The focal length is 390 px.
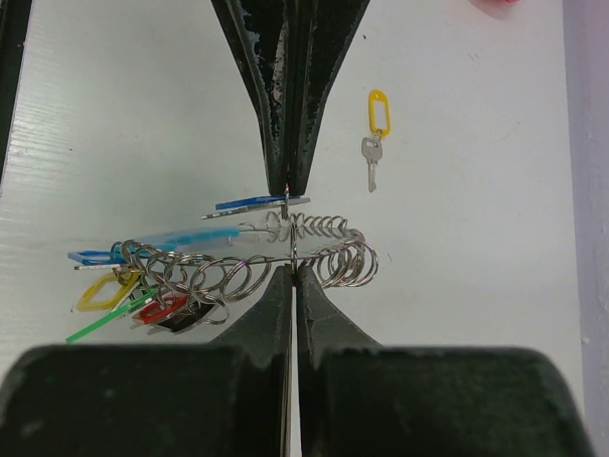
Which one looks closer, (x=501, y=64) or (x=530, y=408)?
(x=530, y=408)

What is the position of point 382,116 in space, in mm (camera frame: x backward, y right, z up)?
(-391, 77, 112)

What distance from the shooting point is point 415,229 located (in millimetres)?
402

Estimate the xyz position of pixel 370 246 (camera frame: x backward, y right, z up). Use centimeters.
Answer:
(-36.6, 6.2, -1.6)

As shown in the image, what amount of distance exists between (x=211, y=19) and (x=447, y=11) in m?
0.31

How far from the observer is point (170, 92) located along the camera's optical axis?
10.93 inches

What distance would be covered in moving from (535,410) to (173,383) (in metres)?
0.03

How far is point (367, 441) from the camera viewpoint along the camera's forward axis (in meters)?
0.03

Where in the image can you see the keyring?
[240, 274]

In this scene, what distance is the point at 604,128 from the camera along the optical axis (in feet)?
1.96

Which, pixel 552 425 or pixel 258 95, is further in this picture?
pixel 258 95

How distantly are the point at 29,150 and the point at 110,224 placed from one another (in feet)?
0.20

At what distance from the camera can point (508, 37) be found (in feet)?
1.79

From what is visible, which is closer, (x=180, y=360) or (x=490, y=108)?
(x=180, y=360)

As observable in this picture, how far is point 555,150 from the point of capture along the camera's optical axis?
23.04 inches

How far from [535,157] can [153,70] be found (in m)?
0.51

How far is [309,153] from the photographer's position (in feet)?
0.41

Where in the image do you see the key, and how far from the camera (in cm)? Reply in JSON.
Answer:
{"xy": [370, 152], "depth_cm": 37.9}

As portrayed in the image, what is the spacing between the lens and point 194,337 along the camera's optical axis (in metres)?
0.27
